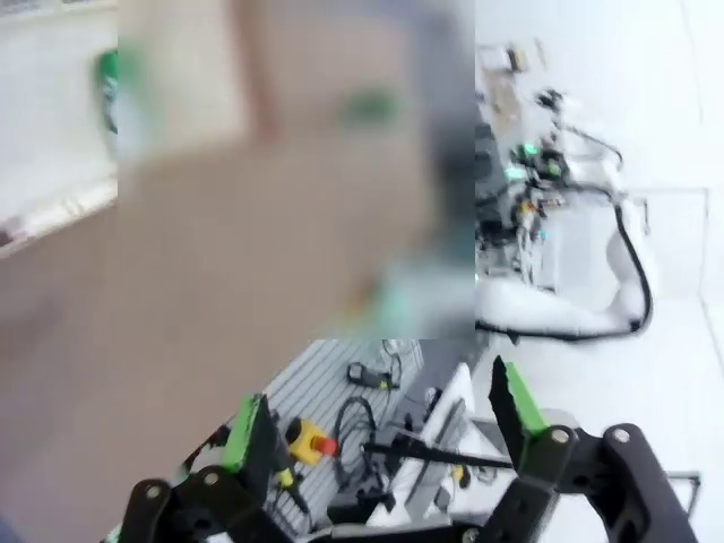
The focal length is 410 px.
(1) Compute the depth difference, pixel x=550, y=31 minus pixel x=170, y=187. [cm] Round it. Don't use digits.
Solution: Two hundred eighty centimetres.
(2) Measure how far pixel x=292, y=154 and pixel x=550, y=31 are from each other. [cm] Round it. Don't use digits.
Solution: Three hundred ninety-eight centimetres.
(3) I want to know how far pixel x=662, y=335 is from the camera. [cm] Round it. Don't use digits.
Solution: Three hundred forty centimetres.
